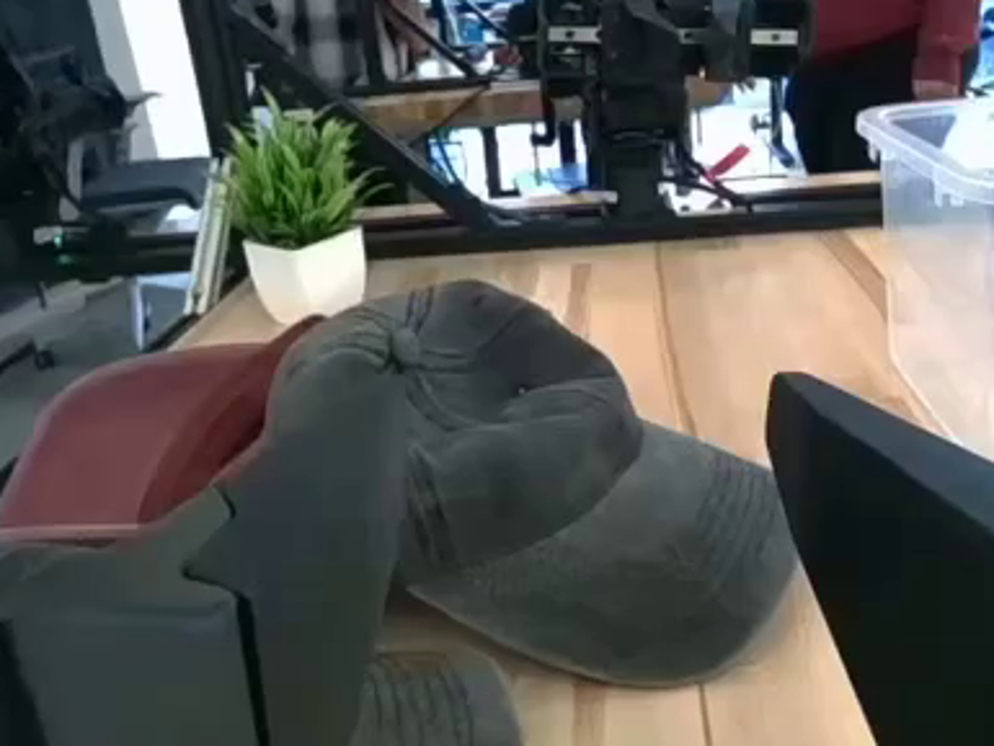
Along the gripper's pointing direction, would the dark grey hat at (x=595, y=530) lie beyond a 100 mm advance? yes
